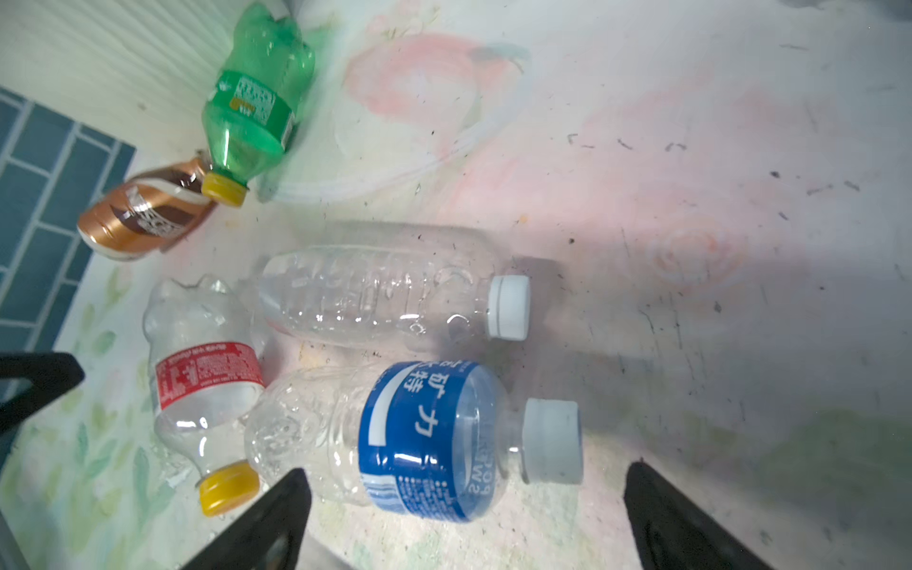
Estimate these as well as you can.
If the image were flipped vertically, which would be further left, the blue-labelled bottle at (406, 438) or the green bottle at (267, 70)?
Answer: The green bottle.
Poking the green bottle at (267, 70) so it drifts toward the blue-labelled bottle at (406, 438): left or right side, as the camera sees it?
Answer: Left.
